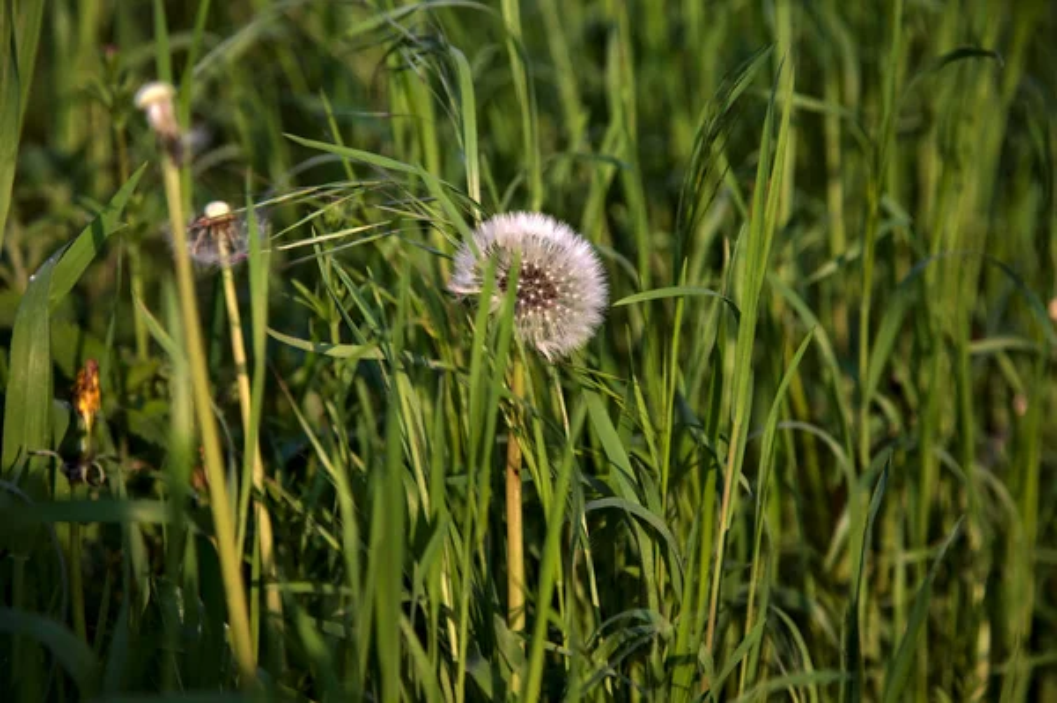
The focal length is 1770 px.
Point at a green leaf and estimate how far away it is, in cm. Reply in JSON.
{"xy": [90, 242], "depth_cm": 55.2}
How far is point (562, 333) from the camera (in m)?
0.513
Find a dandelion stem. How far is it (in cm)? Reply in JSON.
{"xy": [210, 430], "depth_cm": 42.6}
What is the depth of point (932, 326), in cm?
70.3
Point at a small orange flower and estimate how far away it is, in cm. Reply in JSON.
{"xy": [87, 393], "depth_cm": 57.1}
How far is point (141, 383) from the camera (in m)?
0.658
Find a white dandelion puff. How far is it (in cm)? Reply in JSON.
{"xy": [541, 279], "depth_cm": 51.3}
